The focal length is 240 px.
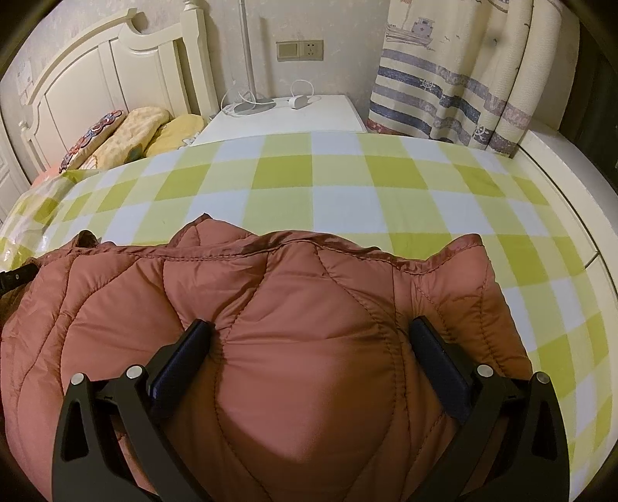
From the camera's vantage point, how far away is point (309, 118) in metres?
0.651

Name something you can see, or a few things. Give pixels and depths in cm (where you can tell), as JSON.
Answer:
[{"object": "white headboard", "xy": [97, 77]}, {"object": "white bedside table", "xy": [286, 116], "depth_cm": 67.0}, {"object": "striped curtain", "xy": [456, 77], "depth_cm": 33.6}, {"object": "checked cover", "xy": [348, 185], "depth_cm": 21.2}]

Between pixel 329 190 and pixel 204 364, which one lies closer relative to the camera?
pixel 204 364

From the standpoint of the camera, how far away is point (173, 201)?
212mm

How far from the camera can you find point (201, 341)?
9.8 centimetres

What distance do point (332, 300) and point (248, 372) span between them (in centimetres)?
5.1

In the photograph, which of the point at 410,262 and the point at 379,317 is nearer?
the point at 379,317

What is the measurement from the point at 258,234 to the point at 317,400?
0.130 m

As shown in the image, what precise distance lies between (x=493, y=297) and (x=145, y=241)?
26.4cm

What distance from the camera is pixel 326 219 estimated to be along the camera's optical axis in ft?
0.617

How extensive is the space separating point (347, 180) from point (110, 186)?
1.092 ft

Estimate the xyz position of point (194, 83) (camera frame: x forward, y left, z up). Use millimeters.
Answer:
(684, 456, 677)

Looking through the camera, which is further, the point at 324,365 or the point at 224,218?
the point at 224,218

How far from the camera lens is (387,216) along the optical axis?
0.619ft

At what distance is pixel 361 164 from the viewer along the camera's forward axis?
0.233 metres

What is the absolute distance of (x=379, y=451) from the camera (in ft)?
0.232

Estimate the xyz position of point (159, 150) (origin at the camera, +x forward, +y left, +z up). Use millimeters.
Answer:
(643, 514, 359)

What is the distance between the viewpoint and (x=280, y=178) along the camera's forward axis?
0.728 feet
